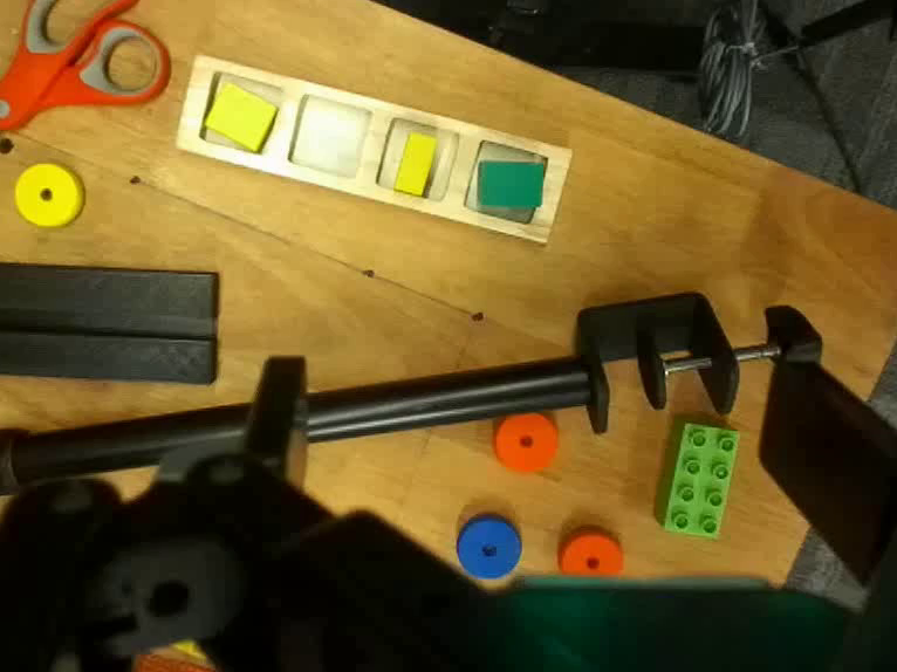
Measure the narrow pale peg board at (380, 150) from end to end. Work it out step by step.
Real size ≈ 21.7 cm
Endpoints: (183, 100), (560, 196)
Size in pixels = √((560 - 183)² + (196 - 100)²) = 389 px
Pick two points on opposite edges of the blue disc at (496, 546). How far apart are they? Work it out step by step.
Real size ≈ 3.7 cm
Endpoints: (457, 546), (521, 546)
Size in pixels = 521 - 457 = 64 px
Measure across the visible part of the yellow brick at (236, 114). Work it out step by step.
Real size ≈ 3.4 cm
Endpoints: (213, 103), (269, 131)
Size in pixels = √((269 - 213)² + (131 - 103)²) = 63 px
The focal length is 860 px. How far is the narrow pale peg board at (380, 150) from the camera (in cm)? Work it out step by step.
Distance from the camera = focal length × real size / size in pixels = 860 × 21.7 / 389 = 48.0 cm
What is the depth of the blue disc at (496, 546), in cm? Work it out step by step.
Distance from the camera = focal length × real size / size in pixels = 860 × 3.7 / 64 = 49.7 cm
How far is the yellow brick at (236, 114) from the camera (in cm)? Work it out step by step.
Distance from the camera = focal length × real size / size in pixels = 860 × 3.4 / 63 = 46.4 cm
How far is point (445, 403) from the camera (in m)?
0.457
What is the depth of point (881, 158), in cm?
135.0
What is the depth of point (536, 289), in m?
0.495
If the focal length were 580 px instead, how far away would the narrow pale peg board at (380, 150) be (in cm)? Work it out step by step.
Distance from the camera = focal length × real size / size in pixels = 580 × 21.7 / 389 = 32.4 cm
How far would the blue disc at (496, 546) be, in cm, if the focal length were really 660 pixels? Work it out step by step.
Distance from the camera = focal length × real size / size in pixels = 660 × 3.7 / 64 = 38.2 cm
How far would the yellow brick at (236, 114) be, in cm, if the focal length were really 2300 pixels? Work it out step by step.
Distance from the camera = focal length × real size / size in pixels = 2300 × 3.4 / 63 = 124.1 cm
